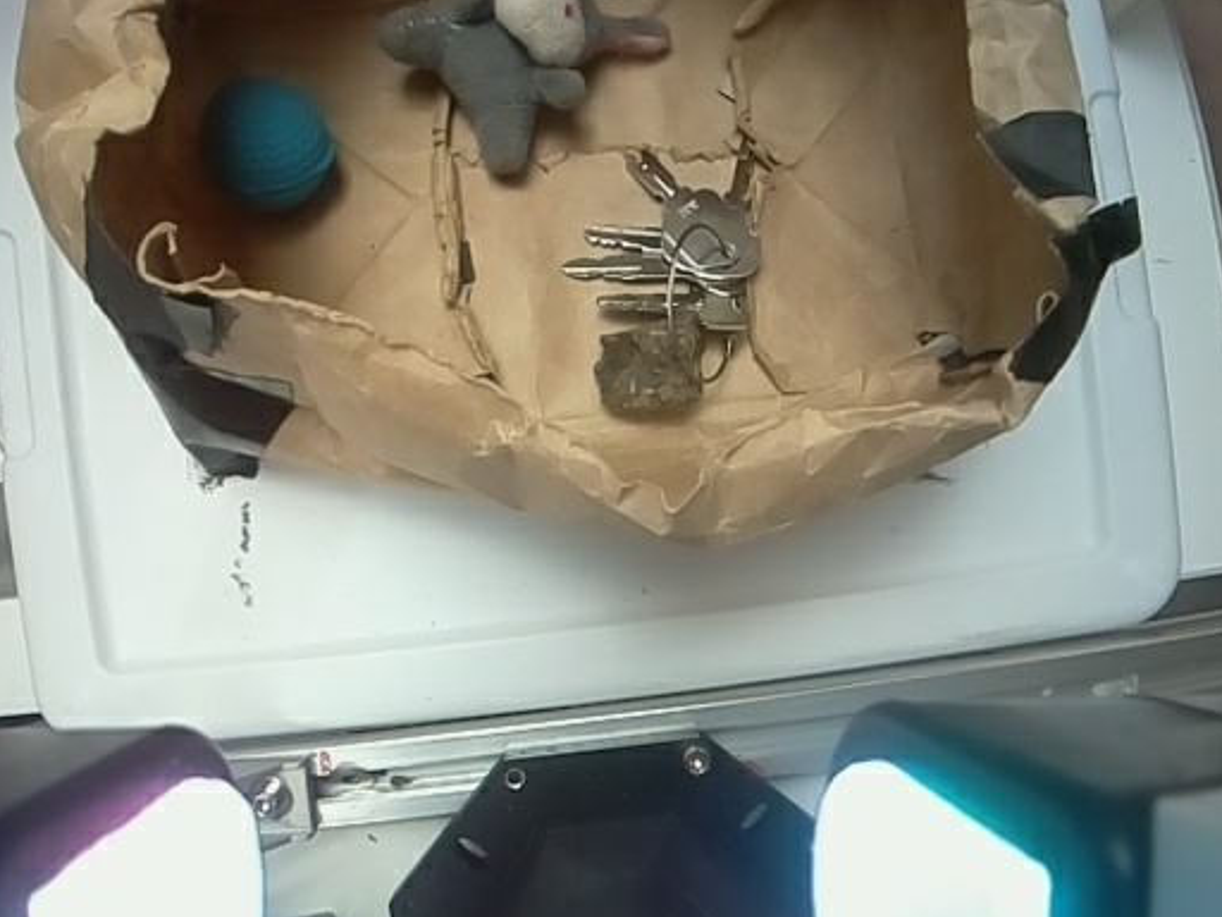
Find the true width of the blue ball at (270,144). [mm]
40 mm.

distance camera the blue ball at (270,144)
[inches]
9.4 in.

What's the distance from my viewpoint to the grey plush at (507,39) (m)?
0.240 m.

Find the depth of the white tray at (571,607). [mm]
271 mm.

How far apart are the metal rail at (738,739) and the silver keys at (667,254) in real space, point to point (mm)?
167 mm.

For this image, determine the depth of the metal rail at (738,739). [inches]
10.5 in.

